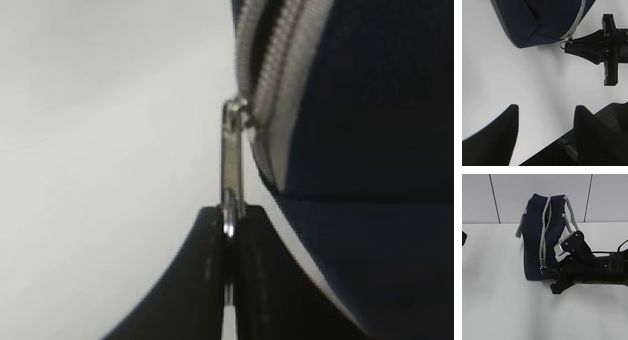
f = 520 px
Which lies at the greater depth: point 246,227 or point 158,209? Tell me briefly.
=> Probably point 158,209.
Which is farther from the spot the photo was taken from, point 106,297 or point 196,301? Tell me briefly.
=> Point 106,297 lies farther out.
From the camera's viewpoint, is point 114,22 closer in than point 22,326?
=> No.
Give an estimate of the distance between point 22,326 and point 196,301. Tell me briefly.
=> Roughly 7.1 inches in a straight line.
